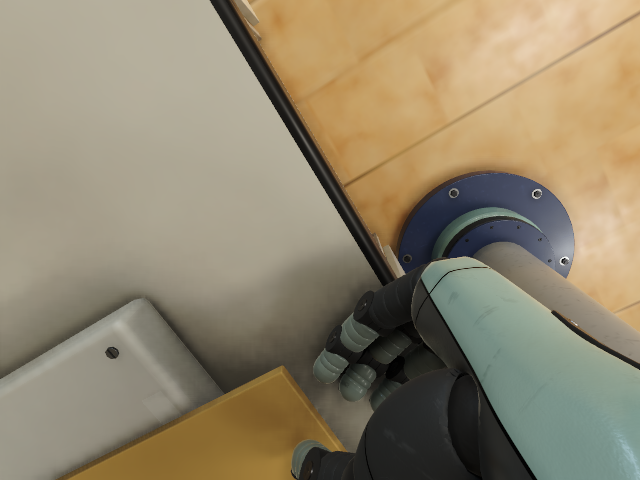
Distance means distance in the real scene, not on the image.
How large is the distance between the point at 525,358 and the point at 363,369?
0.395 ft

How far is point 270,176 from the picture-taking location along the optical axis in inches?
7.09

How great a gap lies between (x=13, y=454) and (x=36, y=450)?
13 millimetres

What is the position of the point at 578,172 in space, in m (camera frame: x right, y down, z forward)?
(0.692, -0.181, 1.034)

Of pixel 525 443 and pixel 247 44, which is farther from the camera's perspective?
pixel 247 44

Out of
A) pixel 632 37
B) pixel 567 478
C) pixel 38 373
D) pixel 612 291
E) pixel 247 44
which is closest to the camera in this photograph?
pixel 567 478

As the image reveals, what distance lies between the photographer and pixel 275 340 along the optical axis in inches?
8.20

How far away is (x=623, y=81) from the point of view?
37.82 inches

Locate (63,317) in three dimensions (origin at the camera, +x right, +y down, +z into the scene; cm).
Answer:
(-13.8, 4.2, 20.8)

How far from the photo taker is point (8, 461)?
7.95 inches

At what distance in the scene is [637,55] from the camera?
0.941m

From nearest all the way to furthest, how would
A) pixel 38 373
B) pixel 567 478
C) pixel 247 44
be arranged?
pixel 567 478
pixel 247 44
pixel 38 373

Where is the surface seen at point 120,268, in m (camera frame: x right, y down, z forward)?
(-0.102, 0.015, 0.198)

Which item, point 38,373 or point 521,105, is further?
point 521,105

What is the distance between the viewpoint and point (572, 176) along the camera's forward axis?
3.406 ft

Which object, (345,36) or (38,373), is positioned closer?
(38,373)

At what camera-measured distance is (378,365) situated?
0.193 metres

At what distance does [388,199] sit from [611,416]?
103.0cm

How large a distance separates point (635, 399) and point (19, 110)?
0.768ft

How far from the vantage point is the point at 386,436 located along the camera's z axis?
97 millimetres

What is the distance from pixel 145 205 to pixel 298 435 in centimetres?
13.2

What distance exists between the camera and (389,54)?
958mm

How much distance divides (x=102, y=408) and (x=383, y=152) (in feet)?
3.096
